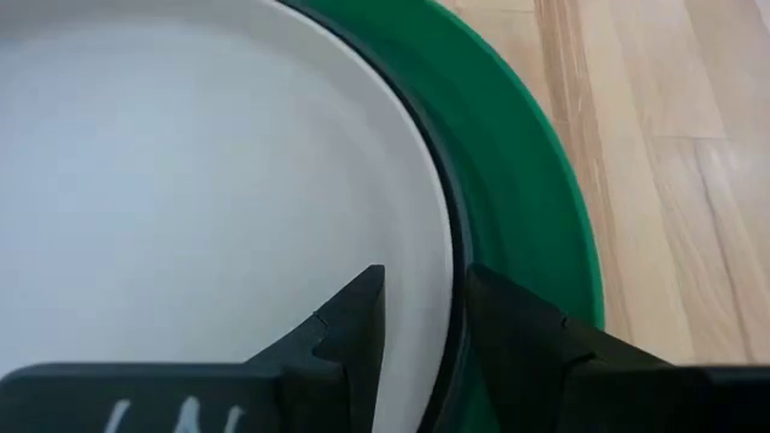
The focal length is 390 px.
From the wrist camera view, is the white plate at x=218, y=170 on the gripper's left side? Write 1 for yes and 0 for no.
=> 1
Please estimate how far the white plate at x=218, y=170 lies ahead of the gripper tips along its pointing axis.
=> 2 in
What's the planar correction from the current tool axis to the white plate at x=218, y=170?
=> 3 in left; 1 in up
